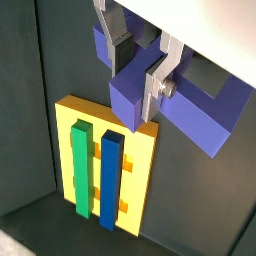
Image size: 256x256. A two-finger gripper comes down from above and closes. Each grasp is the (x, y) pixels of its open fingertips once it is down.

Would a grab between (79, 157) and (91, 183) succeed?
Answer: No

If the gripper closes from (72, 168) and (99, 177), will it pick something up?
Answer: Yes

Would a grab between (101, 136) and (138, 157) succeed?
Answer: No

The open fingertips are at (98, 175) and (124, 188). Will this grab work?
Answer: Yes

